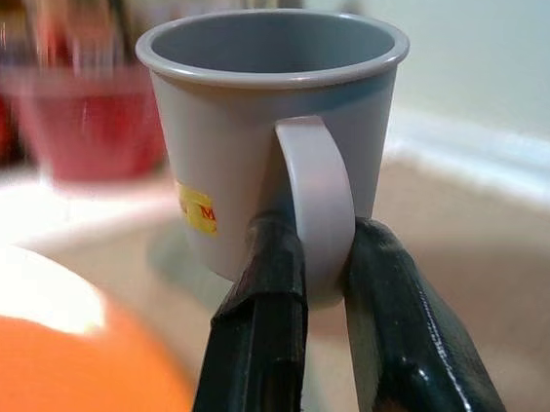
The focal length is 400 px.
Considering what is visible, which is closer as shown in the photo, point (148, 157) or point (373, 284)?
point (373, 284)

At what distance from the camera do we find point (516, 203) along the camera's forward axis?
0.812ft

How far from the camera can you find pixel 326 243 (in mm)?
82

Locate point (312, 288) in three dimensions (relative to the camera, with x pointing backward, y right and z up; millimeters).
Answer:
(-84, 8, -18)

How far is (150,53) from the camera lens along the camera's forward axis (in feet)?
0.363

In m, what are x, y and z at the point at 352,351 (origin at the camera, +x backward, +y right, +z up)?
(-0.077, 0.015, -0.028)

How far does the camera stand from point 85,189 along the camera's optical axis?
0.311m

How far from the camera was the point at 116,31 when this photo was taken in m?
0.292

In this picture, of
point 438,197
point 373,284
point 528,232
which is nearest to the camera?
point 373,284

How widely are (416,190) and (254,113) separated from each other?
19.4cm

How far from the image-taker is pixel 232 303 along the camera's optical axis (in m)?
0.066

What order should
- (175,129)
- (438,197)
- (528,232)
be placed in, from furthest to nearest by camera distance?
(438,197) > (528,232) > (175,129)

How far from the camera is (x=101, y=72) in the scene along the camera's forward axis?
272 mm

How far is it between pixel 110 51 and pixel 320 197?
25.7 cm

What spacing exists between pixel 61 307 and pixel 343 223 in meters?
0.144

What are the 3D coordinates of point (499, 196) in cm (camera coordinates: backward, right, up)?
(-25.6, 14.8, 0.6)

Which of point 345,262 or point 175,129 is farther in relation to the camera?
point 175,129

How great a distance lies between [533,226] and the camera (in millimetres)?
222

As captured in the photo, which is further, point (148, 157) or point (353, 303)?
point (148, 157)

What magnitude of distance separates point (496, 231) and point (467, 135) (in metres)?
0.147

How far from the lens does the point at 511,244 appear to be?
20.7cm

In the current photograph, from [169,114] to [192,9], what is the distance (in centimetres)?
31.2
